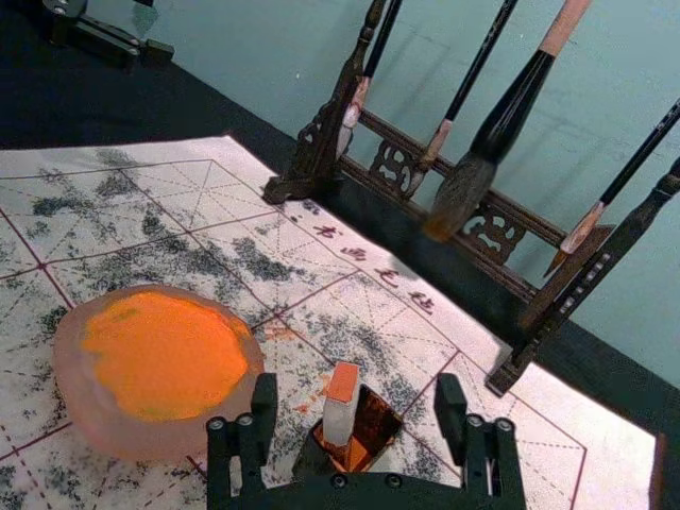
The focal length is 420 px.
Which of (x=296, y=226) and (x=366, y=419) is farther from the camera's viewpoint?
(x=296, y=226)

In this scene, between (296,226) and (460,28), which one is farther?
(460,28)

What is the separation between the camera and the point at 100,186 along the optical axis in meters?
0.323

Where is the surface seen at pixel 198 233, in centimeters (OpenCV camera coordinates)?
(-10.5, -1.7, 31.7)

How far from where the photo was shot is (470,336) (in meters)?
0.331

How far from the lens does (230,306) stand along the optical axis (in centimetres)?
26.8

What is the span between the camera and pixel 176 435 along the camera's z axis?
0.177 meters

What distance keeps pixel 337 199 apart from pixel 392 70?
158 millimetres

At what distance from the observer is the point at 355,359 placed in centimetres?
26.8

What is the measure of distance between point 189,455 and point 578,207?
384mm

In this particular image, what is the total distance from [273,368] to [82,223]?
0.166 meters

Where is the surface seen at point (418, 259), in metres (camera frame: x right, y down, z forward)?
(0.078, 0.004, 0.403)

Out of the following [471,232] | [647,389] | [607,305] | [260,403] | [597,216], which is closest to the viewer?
[260,403]

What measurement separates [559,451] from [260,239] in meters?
0.258

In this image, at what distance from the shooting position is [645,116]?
349mm

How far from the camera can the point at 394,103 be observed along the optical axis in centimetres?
47.1

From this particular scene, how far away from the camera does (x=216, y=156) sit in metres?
0.434

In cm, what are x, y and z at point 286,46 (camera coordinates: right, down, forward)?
(-6.5, -26.8, 53.3)

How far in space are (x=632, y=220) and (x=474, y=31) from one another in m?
0.254

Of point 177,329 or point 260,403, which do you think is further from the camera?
point 177,329

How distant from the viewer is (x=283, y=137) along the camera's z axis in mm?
547

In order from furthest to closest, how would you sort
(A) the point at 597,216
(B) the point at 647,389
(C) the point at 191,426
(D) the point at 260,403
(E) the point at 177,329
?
(B) the point at 647,389 > (A) the point at 597,216 > (E) the point at 177,329 > (C) the point at 191,426 > (D) the point at 260,403

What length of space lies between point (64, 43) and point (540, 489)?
388mm
